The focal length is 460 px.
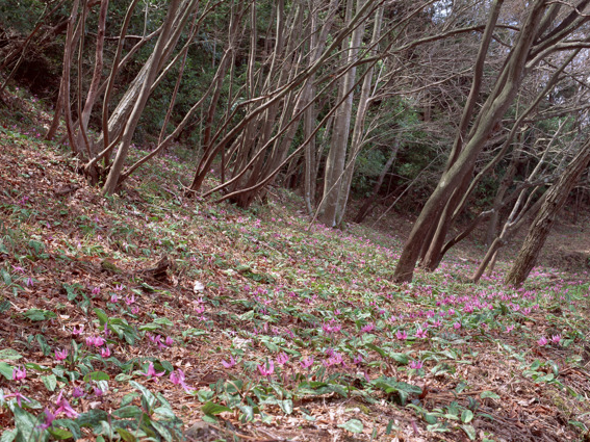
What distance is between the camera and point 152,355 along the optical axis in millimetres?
2650

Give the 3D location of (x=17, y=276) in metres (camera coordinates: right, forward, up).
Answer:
(-1.84, 3.00, -0.36)

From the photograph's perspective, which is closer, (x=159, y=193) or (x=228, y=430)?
(x=228, y=430)

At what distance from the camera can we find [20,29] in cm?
917

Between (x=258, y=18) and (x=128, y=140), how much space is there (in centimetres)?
1084

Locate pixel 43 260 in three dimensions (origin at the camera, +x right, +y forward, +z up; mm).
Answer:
(-1887, 3399, -296)

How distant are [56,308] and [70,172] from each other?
3807 mm

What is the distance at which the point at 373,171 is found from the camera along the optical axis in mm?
20138

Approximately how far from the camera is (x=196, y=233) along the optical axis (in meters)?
6.05

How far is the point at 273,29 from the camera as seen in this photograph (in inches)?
585

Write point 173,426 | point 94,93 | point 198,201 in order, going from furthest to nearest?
point 198,201 > point 94,93 > point 173,426

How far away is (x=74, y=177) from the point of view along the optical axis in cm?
588

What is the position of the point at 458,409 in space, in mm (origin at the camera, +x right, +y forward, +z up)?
(777, 2172, -896)

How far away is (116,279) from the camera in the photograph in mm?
3604

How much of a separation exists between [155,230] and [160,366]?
129 inches

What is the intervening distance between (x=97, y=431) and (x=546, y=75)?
14.8m

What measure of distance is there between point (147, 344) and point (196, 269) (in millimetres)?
1756

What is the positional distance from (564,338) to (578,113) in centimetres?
1113

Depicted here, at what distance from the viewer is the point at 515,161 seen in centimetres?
2019

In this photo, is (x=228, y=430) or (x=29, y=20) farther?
(x=29, y=20)

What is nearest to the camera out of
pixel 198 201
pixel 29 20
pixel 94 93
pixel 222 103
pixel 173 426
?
pixel 173 426

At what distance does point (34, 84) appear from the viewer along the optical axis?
1111 centimetres

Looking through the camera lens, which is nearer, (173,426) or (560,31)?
(173,426)
